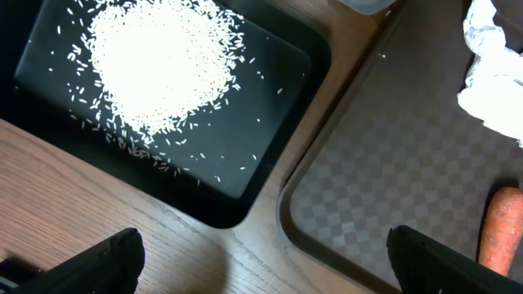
**Operator question: is the white tissue to the gripper's left in this view?
a) No b) Yes**
a

**What is the two-direction offset between the gripper axis and the black tray at <286, 44>?
a) right by 2.1 centimetres, then up by 5.0 centimetres b) left by 2.1 centimetres, then down by 5.0 centimetres c) left by 2.1 centimetres, then up by 5.0 centimetres d) right by 2.1 centimetres, then down by 5.0 centimetres**
a

**how much further does the gripper need to advance to be level with the white tissue
a) 9.2 centimetres b) 16.8 centimetres**
b

